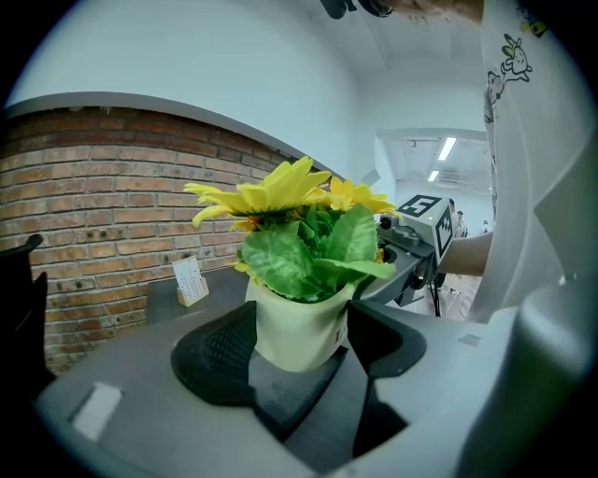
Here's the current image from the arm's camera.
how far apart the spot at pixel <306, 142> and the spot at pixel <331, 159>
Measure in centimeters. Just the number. 32
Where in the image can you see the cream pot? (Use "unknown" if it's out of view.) <300, 327>
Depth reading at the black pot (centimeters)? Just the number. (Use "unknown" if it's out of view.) unknown
